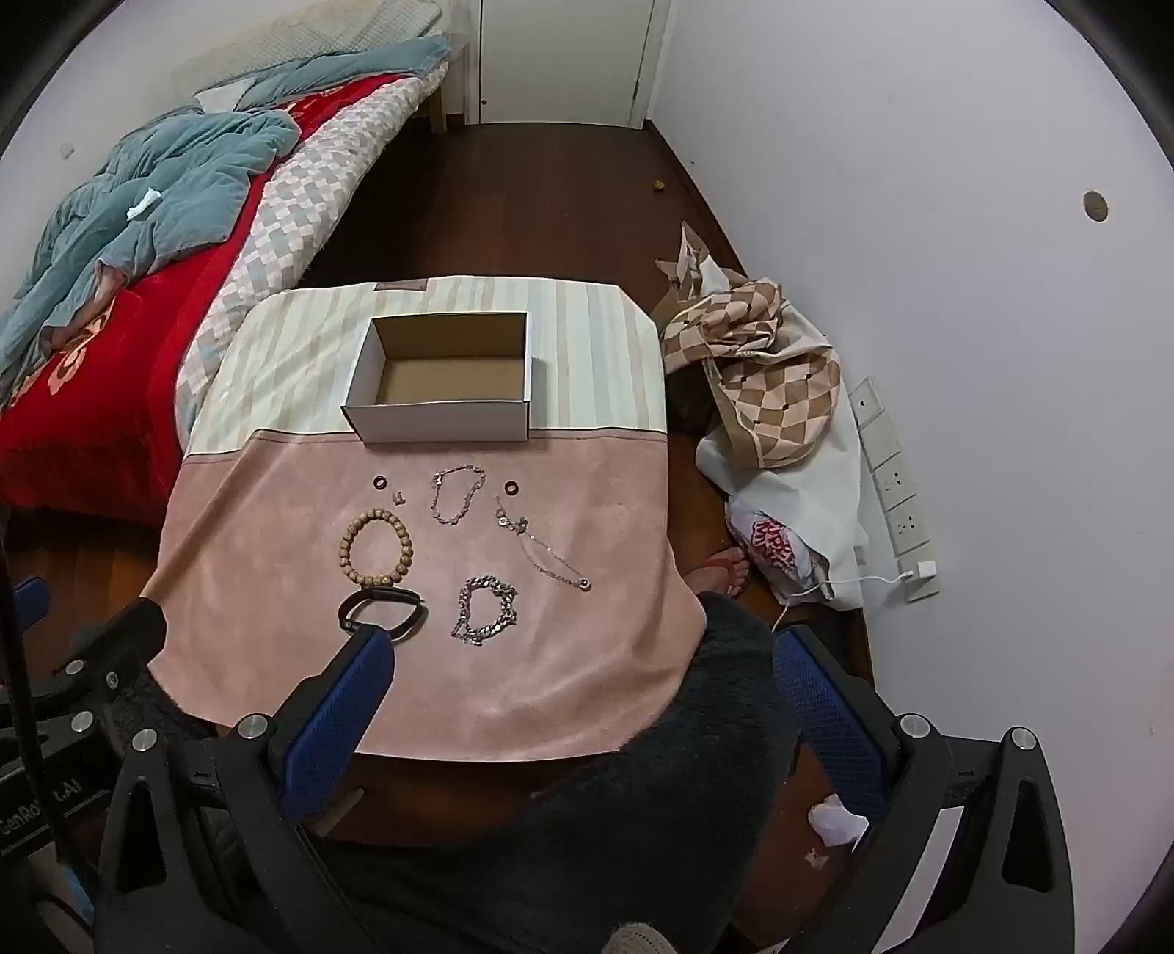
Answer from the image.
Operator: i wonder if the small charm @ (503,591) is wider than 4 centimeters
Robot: Yes
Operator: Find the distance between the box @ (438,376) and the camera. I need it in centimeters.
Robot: 47.3
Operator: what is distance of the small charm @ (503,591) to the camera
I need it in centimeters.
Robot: 38.5
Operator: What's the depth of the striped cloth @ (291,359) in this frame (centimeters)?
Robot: 45.7
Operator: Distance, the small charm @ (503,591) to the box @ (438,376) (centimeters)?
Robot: 25.2
